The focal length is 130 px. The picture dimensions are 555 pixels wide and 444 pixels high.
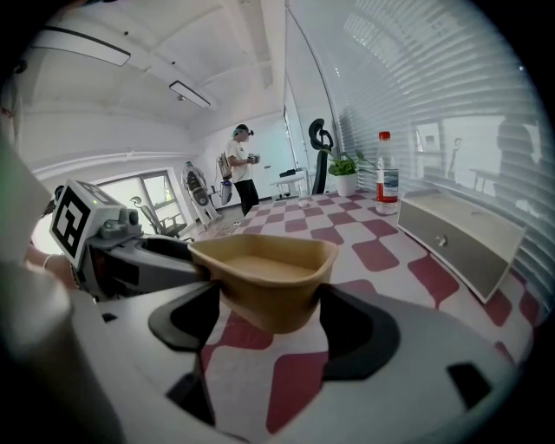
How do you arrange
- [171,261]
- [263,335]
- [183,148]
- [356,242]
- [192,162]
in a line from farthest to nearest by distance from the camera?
[192,162] > [183,148] > [356,242] > [263,335] > [171,261]

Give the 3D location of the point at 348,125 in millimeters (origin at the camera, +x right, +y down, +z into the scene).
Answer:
(438, -554, 591)

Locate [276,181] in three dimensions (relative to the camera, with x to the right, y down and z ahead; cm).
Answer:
(5.4, -54.3, 174.4)

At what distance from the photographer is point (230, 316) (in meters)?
0.153

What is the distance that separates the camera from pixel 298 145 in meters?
2.160

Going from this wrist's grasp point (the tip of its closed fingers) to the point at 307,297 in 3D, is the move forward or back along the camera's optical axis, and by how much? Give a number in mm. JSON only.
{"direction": "back", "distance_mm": 37}

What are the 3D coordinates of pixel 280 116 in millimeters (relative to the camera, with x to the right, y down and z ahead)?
(234, -2938, 3086)

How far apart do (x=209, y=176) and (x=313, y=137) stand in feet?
13.428

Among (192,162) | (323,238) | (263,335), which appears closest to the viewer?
(263,335)

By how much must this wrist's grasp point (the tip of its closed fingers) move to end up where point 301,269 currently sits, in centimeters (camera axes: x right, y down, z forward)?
(3.6, -0.5, 1.8)

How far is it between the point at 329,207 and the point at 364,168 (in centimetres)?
31.4

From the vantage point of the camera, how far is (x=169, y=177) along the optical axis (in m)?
3.025

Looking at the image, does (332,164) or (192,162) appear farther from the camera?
(192,162)

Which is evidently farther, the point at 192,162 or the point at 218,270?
the point at 192,162

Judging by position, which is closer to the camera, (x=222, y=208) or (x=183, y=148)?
(x=183, y=148)

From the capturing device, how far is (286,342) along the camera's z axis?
11.1 cm

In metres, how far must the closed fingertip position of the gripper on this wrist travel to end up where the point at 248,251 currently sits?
0.057

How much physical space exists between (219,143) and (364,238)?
4.406 metres

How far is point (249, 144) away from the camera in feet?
11.285

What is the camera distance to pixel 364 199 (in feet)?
1.477

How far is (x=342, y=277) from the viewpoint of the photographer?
17.5cm

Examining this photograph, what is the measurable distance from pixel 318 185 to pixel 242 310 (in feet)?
2.370

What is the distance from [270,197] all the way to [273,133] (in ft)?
6.247

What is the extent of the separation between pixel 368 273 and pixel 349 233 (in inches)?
4.94

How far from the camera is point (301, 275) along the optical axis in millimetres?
116

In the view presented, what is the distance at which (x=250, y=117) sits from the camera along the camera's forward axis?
3.135 m

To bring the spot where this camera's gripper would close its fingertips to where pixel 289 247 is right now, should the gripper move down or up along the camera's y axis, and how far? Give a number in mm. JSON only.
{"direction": "up", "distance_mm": 26}
